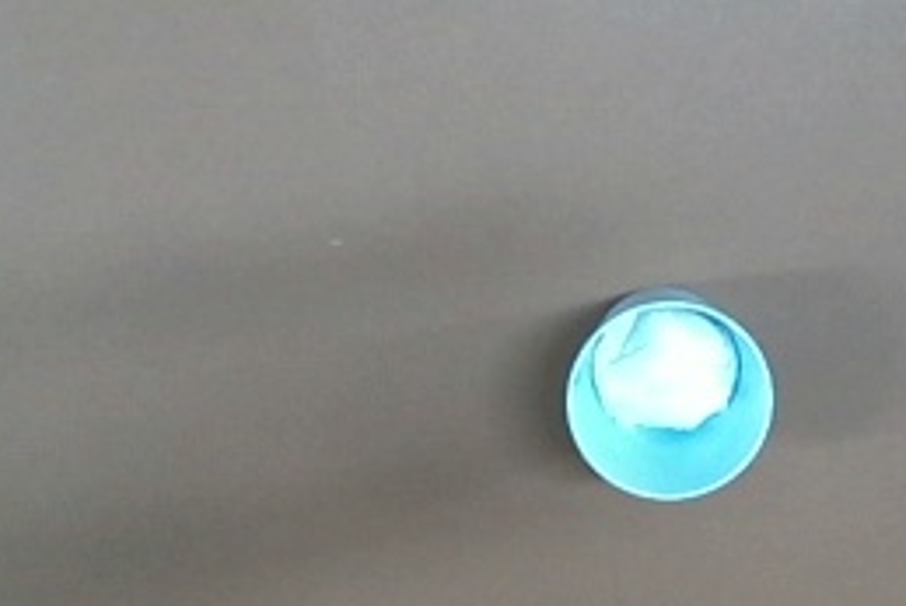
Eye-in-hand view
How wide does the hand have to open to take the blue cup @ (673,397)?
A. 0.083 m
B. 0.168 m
A

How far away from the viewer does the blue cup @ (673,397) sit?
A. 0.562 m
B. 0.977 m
A

